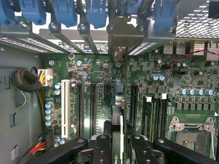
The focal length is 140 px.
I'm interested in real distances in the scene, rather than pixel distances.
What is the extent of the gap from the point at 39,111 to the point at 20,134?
4.5 cm

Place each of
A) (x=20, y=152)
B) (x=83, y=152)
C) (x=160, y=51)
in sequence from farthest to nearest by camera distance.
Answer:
(x=160, y=51)
(x=20, y=152)
(x=83, y=152)

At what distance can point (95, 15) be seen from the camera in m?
0.081

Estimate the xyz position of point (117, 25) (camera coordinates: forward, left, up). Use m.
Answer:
(0.093, -0.006, 0.040)

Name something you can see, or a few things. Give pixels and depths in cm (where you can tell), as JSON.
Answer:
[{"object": "gpu", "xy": [117, 120]}, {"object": "processor socket", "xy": [191, 131], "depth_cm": 21.2}, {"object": "green motherboard", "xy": [92, 68], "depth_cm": 20.4}]

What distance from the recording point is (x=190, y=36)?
159mm

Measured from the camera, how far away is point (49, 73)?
0.622 ft

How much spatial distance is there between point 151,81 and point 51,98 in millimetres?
156

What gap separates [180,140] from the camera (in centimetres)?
21.3

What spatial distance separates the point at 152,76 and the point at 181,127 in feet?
0.305

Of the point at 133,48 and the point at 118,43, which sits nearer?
the point at 118,43

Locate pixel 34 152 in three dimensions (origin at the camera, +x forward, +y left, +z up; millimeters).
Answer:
(169, 95, -88)

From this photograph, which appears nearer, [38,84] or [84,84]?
[38,84]

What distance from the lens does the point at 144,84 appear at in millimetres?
206

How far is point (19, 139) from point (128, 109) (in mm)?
148

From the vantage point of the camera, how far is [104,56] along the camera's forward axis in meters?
0.203

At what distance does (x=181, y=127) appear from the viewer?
0.687 feet

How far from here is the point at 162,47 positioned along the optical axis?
0.190 metres
